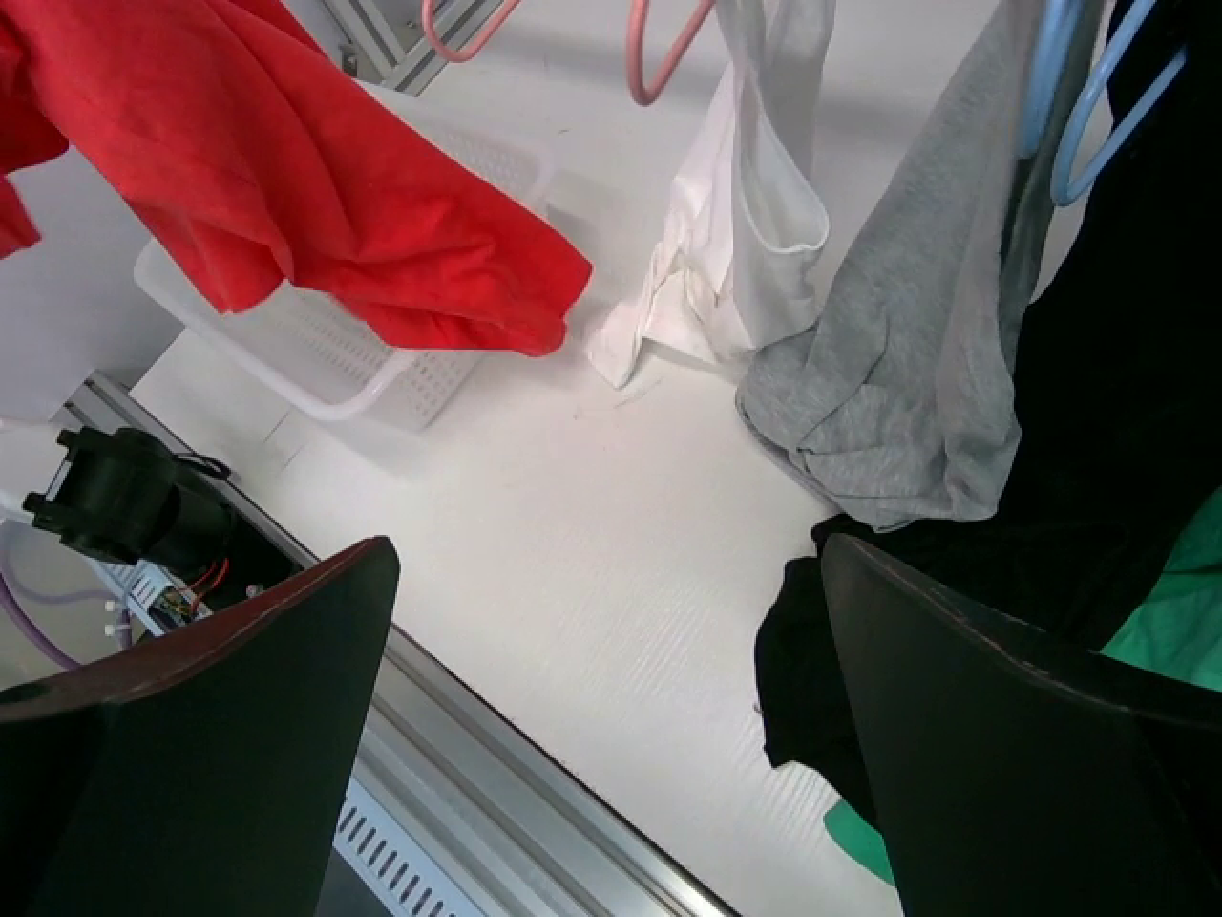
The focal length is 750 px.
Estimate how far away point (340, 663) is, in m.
0.12
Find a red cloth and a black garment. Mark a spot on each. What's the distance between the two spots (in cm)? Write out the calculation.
Red cloth: at (256, 161), depth ≈ 35.6 cm
Black garment: at (1117, 371), depth ≈ 37.9 cm
Offset in the image plane ≈ 44.2 cm
Depth offset = 37.9 - 35.6 = 2.3 cm
Straight-line distance = sqrt(offset in the image plane^2 + depth offset^2) = sqrt(44.2^2 + 2.3^2) = 44.3 cm
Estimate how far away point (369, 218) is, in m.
0.41
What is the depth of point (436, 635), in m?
0.53
